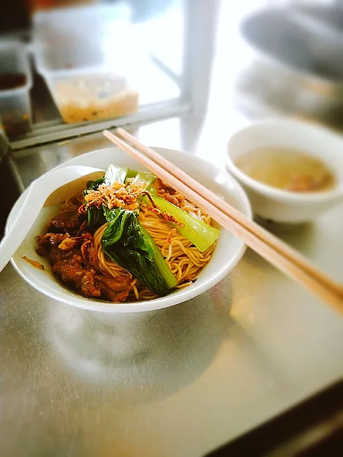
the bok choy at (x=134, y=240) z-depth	38.3 cm
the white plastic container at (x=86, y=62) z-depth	59.8 cm
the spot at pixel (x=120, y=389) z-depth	36.2 cm
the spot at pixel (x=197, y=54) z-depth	56.6 cm
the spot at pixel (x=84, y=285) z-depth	37.4 cm
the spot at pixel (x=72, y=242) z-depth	39.3 cm
